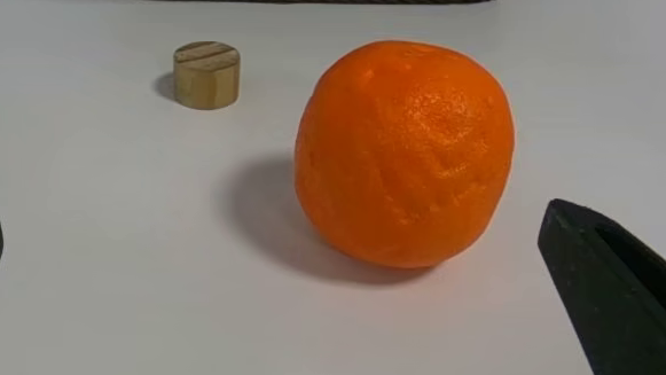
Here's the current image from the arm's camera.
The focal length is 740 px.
How much distance separates the camera from the orange at (405, 154) in mm? Roughly is fine. Reply in plain English. Depth: 236 mm.
Straight-line distance, the spot at pixel (25, 53) to the orange at (405, 154) in mm? Roughly is fine. Reply in plain English. Estimated: 246 mm.
Please report the distance between the lens and the spot at pixel (629, 264). Give it in mm. Roughly is fine. Reply in plain English. Somewhere near 110 mm.
Tell me how far into the scene the spot at pixel (189, 272) sits, measured from the camera. Give it in mm. Roughly is fine. Reply in plain English. Depth: 265 mm.
Between the spot at pixel (391, 221) and the spot at pixel (25, 53), what's closest to the camera? Reply in plain English. The spot at pixel (391, 221), I think.
Please compute the straight-line distance between the spot at pixel (8, 258) and the spot at pixel (629, 264). Give it in mm. Roughly is fine. Reply in plain English. I'd say 219 mm.
